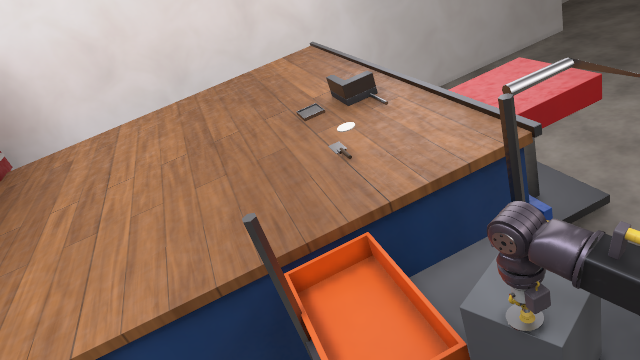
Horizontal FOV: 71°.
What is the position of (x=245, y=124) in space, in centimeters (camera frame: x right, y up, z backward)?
(-39.0, 29.1, -235.9)

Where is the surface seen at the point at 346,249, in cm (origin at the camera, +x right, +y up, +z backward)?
(7.7, -20.3, -131.5)

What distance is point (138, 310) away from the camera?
129.0cm

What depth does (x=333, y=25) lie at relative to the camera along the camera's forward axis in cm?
369.9

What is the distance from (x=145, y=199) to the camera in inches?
76.47

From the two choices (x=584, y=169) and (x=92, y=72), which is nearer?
(x=584, y=169)

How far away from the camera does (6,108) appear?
10.381ft

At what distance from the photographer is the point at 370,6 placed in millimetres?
3740

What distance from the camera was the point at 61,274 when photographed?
161.3cm

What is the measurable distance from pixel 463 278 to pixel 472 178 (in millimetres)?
393

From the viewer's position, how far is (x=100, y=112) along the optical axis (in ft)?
11.066

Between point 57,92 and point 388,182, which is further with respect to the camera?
point 57,92

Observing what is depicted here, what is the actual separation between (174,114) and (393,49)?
2.013 metres

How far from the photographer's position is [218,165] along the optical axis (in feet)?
6.583

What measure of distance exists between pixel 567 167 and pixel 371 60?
1.895 m

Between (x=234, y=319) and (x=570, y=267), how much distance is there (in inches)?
39.87

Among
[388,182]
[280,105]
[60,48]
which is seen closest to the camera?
[388,182]

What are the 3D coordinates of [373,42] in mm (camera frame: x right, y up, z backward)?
(460, 1181, -3869)

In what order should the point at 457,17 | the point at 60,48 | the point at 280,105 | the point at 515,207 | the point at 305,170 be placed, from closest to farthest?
the point at 515,207 → the point at 305,170 → the point at 280,105 → the point at 60,48 → the point at 457,17

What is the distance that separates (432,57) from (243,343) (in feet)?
11.165

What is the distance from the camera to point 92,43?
3.185m

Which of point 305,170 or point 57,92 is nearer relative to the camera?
point 305,170

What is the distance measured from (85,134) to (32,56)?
2.047ft
